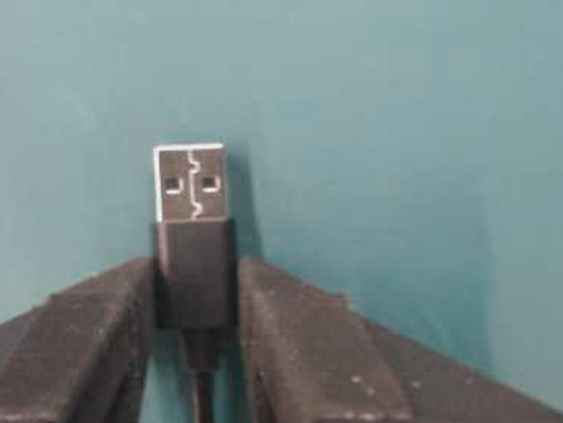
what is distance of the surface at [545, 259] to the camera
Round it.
About 0.14m
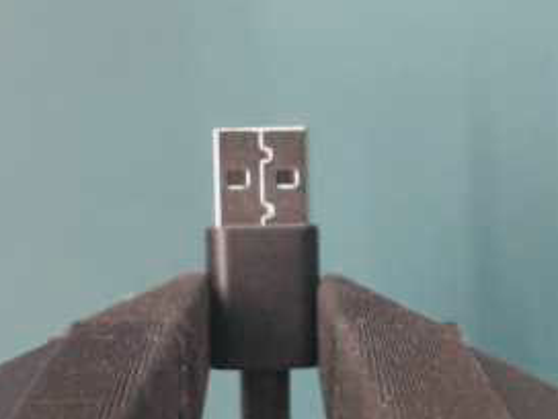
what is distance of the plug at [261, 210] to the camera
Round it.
About 0.16m
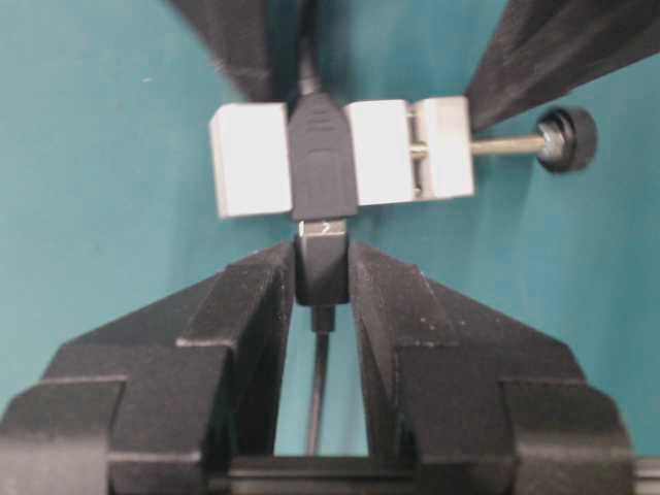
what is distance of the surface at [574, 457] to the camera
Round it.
About 0.07m
